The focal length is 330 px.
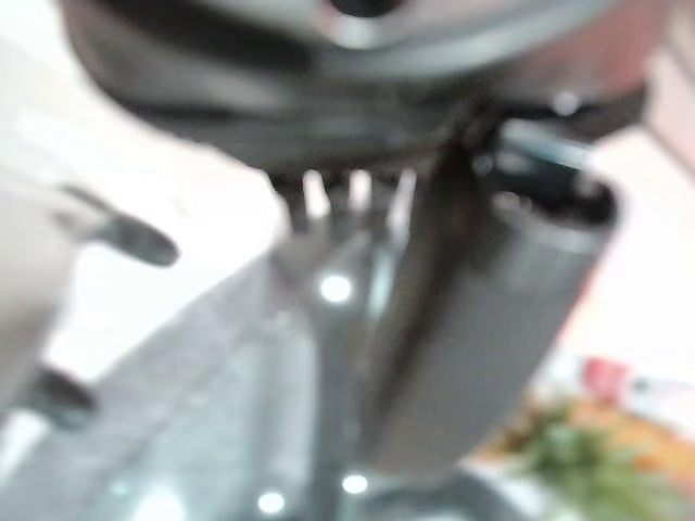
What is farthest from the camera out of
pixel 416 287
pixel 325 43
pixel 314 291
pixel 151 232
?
pixel 151 232

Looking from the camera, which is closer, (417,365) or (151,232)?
(417,365)

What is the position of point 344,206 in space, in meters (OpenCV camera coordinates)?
(-0.009, -0.029, 0.147)

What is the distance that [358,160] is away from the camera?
2.69 inches

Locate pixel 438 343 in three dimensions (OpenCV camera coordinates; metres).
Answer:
(0.014, 0.013, 0.061)

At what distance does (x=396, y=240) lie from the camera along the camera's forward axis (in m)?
0.159

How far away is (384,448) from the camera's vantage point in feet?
0.275

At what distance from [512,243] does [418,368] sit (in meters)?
0.033

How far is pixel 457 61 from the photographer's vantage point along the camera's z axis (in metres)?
0.040

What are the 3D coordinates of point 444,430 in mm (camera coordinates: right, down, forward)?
(18, 35, 74)

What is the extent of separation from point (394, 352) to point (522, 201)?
0.039 metres

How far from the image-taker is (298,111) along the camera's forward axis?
0.159 feet

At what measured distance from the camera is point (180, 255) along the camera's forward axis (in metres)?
0.549

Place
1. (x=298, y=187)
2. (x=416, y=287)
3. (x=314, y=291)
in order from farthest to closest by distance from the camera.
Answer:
(x=314, y=291), (x=298, y=187), (x=416, y=287)

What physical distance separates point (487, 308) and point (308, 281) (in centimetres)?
23.9

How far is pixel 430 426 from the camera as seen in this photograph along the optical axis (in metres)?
0.074

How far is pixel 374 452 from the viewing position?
86 millimetres

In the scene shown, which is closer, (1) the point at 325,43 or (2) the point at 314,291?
(1) the point at 325,43

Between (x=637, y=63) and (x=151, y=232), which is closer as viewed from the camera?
(x=637, y=63)

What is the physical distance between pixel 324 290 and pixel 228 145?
0.192 m

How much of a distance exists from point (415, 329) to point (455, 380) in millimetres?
13

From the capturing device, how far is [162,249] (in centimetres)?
52.0

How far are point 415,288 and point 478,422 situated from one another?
3.2 cm
